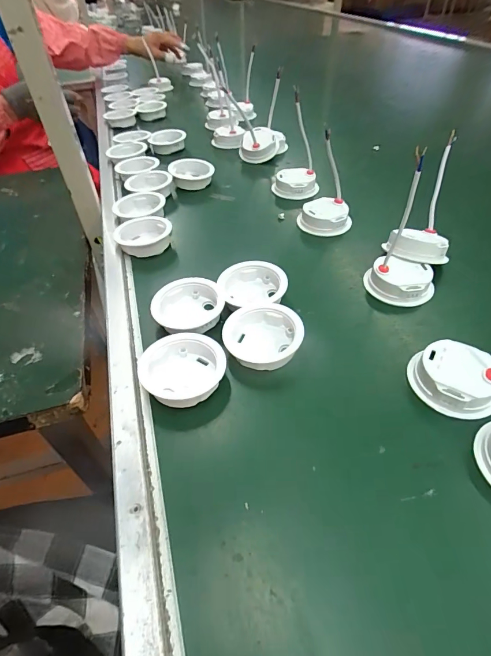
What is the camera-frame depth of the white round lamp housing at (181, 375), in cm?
32.5
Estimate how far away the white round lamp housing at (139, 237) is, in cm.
48.1
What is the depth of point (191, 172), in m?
0.581
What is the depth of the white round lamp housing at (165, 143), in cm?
69.7
